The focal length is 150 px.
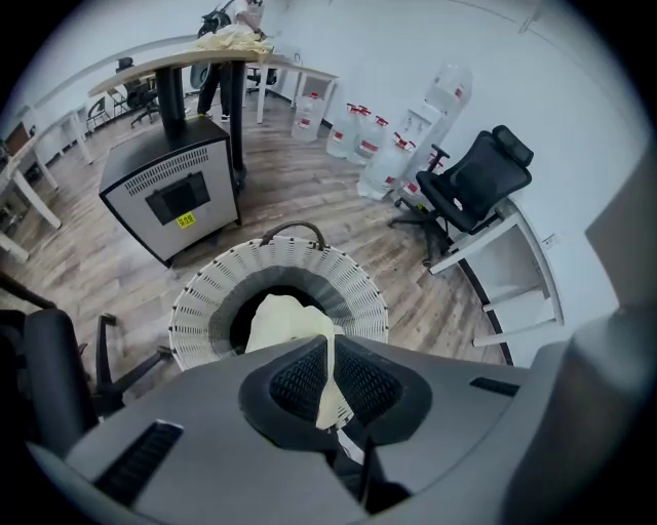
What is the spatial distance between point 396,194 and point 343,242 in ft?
3.113

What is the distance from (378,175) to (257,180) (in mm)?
975

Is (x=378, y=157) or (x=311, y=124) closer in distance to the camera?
(x=378, y=157)

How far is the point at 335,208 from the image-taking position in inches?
44.82

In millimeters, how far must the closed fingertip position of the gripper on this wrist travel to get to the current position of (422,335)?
1034

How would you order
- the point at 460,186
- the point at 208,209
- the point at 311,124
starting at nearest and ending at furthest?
the point at 208,209
the point at 460,186
the point at 311,124

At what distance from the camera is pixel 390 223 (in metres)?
1.216

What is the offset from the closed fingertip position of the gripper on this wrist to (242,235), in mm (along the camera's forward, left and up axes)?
(720, 502, 188)

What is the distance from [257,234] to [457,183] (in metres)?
1.578

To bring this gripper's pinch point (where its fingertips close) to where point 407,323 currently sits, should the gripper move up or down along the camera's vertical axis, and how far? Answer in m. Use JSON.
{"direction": "down", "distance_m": 0.349}

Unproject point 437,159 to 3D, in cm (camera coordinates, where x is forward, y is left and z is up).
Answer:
(87.5, -80.7, 72.7)

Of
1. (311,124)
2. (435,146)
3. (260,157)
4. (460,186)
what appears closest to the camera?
(435,146)

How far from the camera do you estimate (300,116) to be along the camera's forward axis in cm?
130.8

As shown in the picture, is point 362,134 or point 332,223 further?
point 362,134

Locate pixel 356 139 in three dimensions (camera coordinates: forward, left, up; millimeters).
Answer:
(1457, -323, 1320)

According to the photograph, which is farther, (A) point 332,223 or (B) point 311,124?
(B) point 311,124

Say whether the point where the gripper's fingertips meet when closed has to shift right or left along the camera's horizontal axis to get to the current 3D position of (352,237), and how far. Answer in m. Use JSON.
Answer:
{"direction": "right", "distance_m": 0.163}

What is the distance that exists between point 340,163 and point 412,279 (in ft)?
4.470

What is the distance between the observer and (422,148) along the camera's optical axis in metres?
1.055

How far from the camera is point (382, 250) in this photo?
106.9 cm

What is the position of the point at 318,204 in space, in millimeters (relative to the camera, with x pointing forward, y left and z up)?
(1108, 66, 400)

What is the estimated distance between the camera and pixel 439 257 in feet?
4.062

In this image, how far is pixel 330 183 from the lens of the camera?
127.9 centimetres

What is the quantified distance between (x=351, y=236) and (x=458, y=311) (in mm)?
1079

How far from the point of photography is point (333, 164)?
1460 mm

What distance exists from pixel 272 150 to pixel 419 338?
198.9 centimetres

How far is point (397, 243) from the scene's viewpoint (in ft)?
3.793
